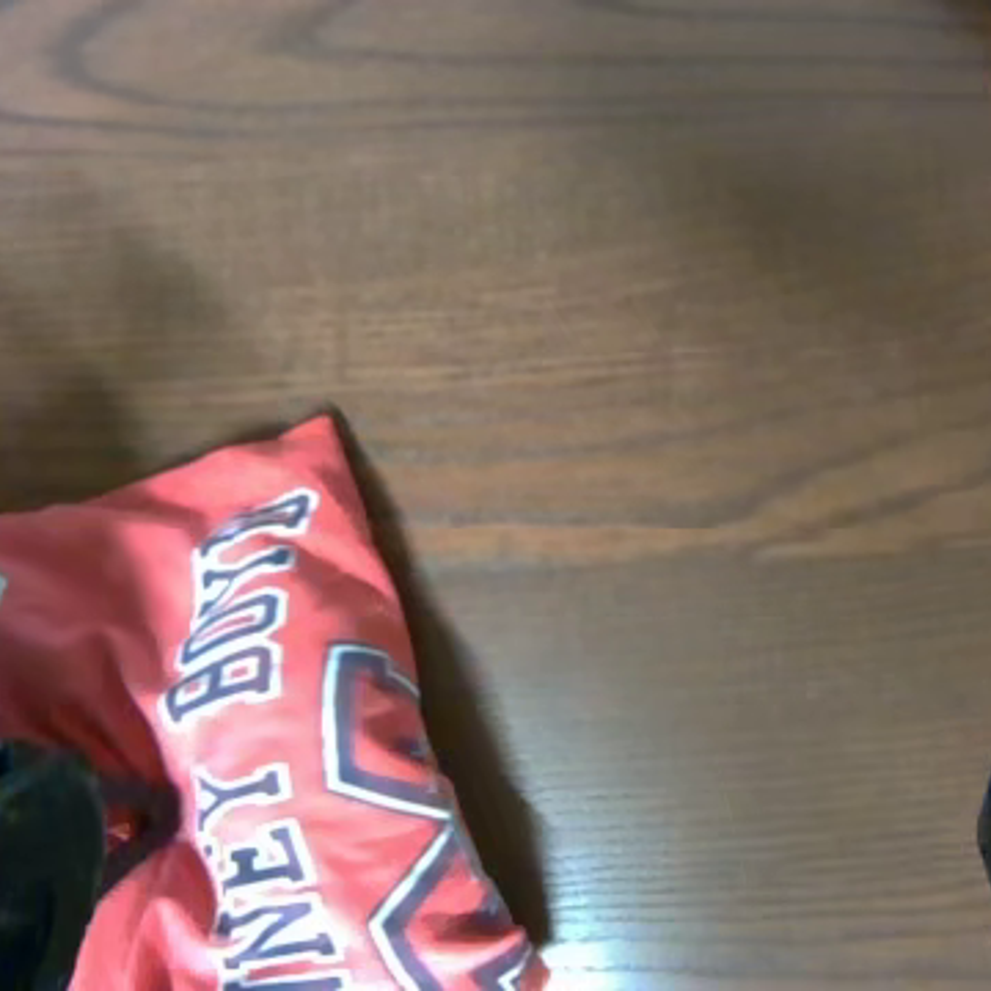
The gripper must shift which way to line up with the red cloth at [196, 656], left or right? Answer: That's left.
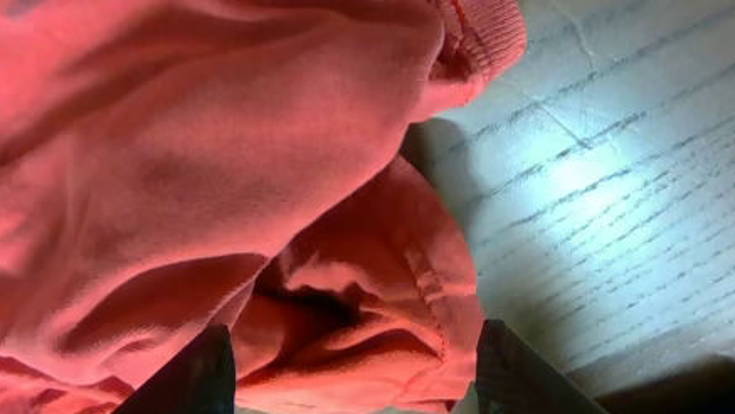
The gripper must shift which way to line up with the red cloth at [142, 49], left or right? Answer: That's left.
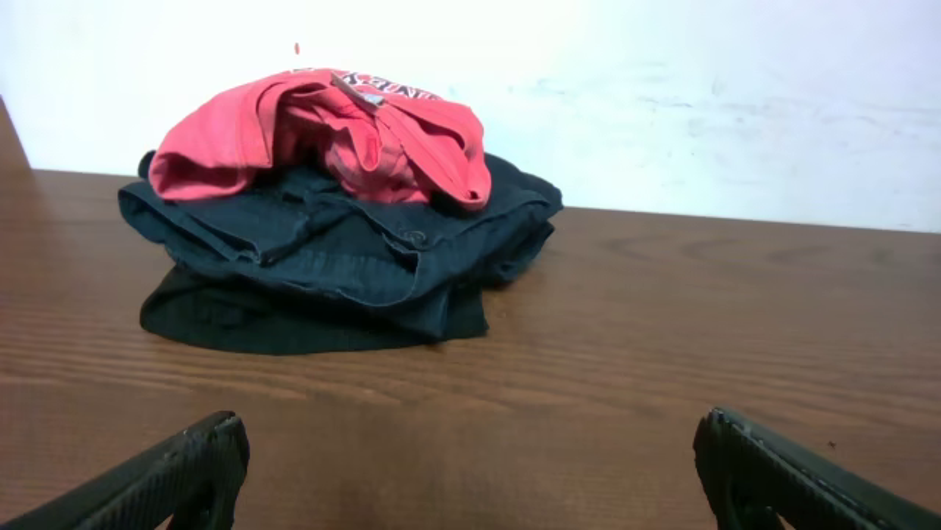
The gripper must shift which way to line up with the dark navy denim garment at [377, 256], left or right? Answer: That's left.
